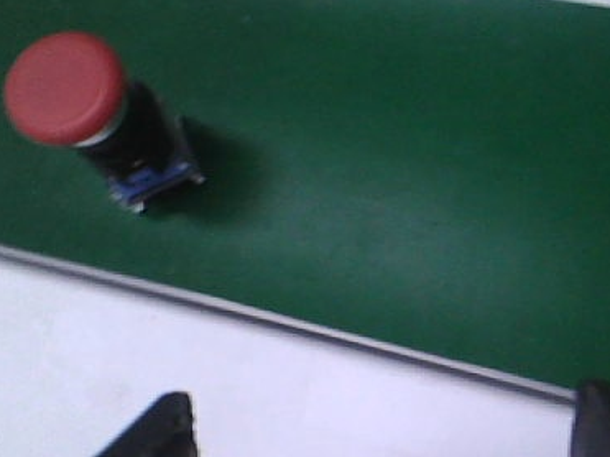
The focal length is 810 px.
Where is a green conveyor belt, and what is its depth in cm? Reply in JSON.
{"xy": [558, 193], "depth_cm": 29.5}
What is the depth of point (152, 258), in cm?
30.9
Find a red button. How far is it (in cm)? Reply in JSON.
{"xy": [64, 83], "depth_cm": 24.3}
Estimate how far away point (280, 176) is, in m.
0.311
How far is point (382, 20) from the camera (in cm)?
32.3
